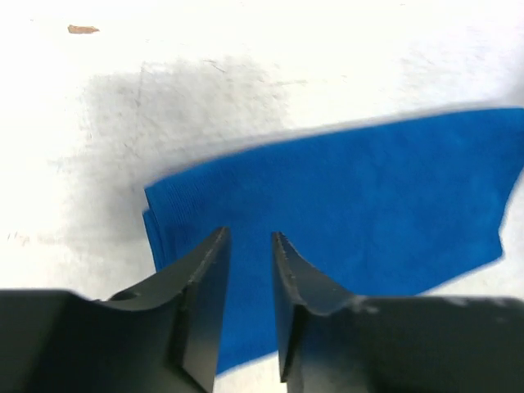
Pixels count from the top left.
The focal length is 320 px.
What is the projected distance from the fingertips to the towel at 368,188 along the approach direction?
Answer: Around 7.1 centimetres forward.
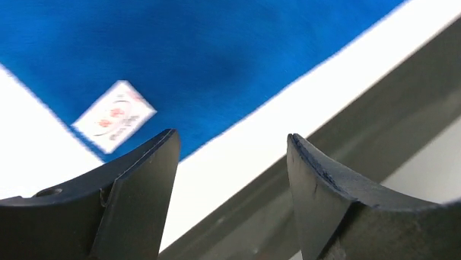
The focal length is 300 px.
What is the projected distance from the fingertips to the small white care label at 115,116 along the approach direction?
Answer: Around 1.8 centimetres forward.
